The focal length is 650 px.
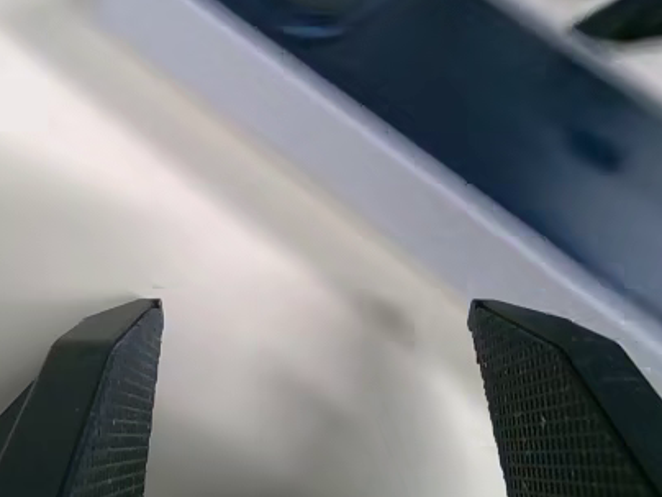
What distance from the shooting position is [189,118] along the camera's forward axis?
0.13 metres

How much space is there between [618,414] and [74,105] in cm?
10.8

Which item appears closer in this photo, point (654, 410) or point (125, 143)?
point (654, 410)

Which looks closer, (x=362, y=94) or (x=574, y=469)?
(x=574, y=469)

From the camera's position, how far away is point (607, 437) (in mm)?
67

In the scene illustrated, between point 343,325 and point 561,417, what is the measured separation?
50 millimetres

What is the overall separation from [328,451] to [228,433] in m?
0.02

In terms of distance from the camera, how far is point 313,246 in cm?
12.6

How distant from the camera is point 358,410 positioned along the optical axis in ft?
0.37

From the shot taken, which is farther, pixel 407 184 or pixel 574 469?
pixel 407 184

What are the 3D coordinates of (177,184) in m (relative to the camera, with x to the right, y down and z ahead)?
(-0.030, -0.013, 0.125)

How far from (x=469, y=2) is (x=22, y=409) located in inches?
5.84

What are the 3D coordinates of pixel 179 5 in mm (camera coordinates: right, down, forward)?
(-28, -45, 118)

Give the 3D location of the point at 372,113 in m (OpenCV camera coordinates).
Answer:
(0.007, -0.024, 0.119)

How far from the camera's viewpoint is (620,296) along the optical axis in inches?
4.66

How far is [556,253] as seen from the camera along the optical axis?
0.388ft

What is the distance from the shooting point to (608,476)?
2.62 inches

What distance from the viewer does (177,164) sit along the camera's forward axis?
0.13 metres

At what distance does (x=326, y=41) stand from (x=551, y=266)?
60 mm

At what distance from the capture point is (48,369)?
69 millimetres

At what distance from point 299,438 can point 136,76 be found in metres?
0.08
